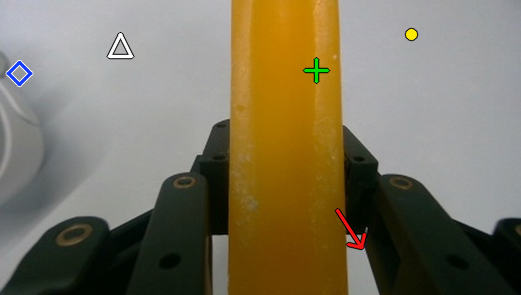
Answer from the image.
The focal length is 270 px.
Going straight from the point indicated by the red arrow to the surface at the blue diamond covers 28.6 centimeters.
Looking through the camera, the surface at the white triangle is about 20.9 centimeters away.
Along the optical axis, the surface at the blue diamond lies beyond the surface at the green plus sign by 11.9 centimeters.
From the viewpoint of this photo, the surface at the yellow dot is 23.8 centimeters away.
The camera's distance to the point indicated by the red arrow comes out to 19.9 centimeters.
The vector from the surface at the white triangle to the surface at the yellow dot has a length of 25.0 centimeters.
